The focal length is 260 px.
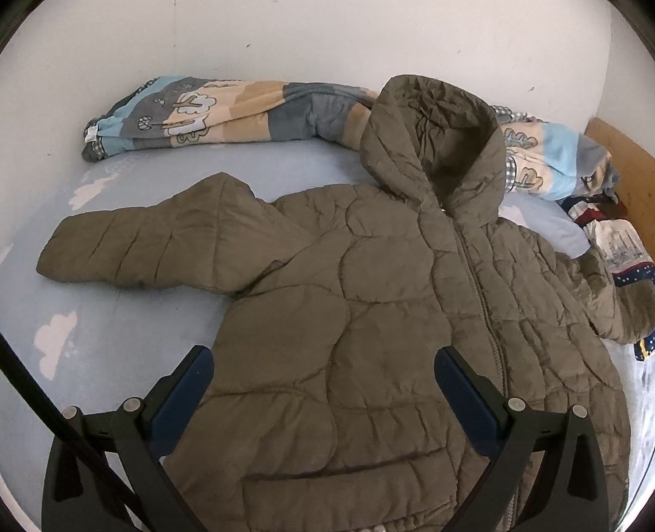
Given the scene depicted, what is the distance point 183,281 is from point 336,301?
144 mm

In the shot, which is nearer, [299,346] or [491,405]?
[491,405]

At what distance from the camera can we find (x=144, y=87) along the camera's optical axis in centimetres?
60.0

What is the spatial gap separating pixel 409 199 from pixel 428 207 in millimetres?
32

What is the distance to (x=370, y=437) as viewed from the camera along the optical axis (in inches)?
5.81

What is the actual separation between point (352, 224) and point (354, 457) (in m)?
0.252

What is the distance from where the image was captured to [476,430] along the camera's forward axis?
0.211 feet

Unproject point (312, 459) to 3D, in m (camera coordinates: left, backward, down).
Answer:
(0.010, -0.134, 0.124)

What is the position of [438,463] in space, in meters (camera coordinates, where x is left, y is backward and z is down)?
(-0.077, -0.131, 0.136)

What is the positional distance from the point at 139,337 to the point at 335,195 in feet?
1.027

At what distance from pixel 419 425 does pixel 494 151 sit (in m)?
0.436

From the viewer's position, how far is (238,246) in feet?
0.801

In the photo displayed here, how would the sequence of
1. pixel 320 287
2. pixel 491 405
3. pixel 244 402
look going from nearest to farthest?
pixel 491 405 → pixel 244 402 → pixel 320 287

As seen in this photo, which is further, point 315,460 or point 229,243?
point 229,243

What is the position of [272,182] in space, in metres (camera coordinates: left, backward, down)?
(0.096, -0.438, -0.148)

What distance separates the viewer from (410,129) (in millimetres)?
443

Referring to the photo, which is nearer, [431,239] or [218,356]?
[218,356]

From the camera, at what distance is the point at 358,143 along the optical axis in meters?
0.549

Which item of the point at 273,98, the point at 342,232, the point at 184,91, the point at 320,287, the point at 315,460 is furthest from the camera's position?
the point at 184,91

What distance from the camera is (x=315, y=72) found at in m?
0.810

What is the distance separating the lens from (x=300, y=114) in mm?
530

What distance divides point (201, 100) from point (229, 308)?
63.0 centimetres

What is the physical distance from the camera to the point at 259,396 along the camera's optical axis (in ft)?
0.532
